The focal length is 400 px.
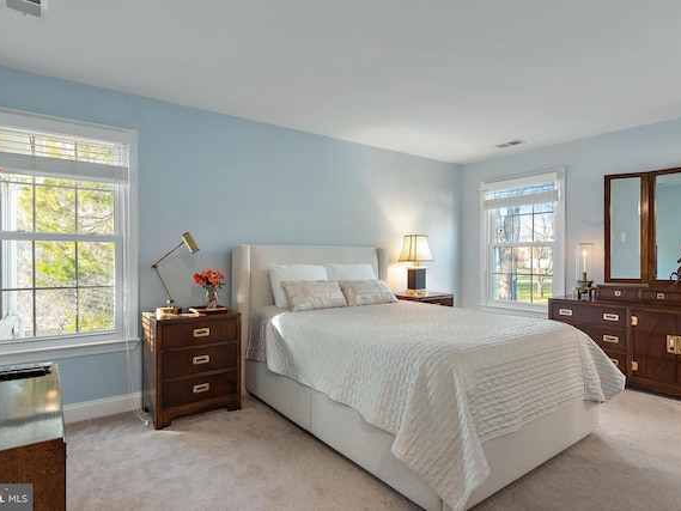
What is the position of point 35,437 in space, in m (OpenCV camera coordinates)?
(-0.91, 0.54, 1.18)

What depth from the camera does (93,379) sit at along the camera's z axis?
2.94m

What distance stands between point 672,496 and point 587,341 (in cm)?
85

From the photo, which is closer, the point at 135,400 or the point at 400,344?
the point at 400,344

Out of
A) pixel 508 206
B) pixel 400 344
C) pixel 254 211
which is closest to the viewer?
pixel 400 344

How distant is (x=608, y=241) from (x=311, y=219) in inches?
119

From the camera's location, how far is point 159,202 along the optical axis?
321 cm

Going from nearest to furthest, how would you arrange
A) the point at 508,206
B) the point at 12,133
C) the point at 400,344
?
the point at 400,344 < the point at 12,133 < the point at 508,206

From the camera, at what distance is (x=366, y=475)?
7.20 ft

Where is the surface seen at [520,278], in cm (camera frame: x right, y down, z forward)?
(222, 28, 500)

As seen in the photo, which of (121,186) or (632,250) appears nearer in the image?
(121,186)

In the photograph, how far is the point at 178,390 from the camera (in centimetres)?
283

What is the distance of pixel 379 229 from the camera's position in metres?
4.71

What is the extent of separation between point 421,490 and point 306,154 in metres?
3.14

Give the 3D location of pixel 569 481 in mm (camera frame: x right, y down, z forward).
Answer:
(1211, 1201, 2152)

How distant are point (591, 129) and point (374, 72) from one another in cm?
262

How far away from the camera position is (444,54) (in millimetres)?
2506

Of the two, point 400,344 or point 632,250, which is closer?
point 400,344

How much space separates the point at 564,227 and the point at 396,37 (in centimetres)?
322

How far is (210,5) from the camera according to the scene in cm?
200

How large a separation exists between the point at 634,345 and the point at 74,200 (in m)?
4.76

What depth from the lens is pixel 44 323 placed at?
9.26ft

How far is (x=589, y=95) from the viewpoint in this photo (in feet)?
10.3
